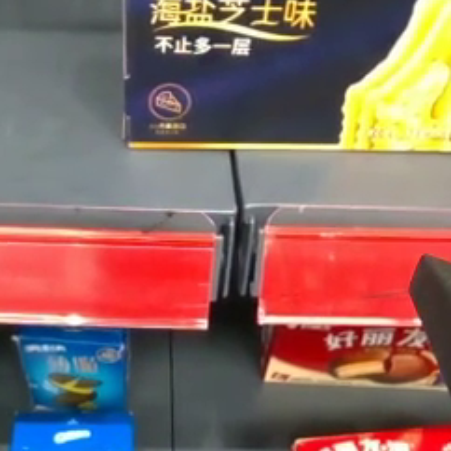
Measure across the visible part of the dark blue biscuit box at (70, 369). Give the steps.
Actual size ≈ 9.3 cm
Opposite edges: (25, 369), (127, 369)
Size in pixels = 127 - 25 = 102 px
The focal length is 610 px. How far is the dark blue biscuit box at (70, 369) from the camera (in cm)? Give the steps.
Distance = focal length * actual size / size in pixels = 610 * 9.3 / 102 = 55.6 cm
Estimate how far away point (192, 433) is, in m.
0.598
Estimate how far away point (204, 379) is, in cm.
63.2
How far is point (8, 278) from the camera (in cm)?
24.1
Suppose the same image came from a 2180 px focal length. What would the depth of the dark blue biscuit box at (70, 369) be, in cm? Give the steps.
Distance = focal length * actual size / size in pixels = 2180 * 9.3 / 102 = 198.8 cm
